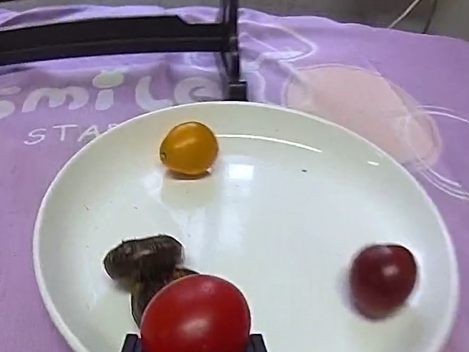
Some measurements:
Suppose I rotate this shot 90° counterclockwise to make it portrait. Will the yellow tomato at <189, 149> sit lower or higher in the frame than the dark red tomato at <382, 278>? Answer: lower
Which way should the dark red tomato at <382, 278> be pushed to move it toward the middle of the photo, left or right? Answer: left
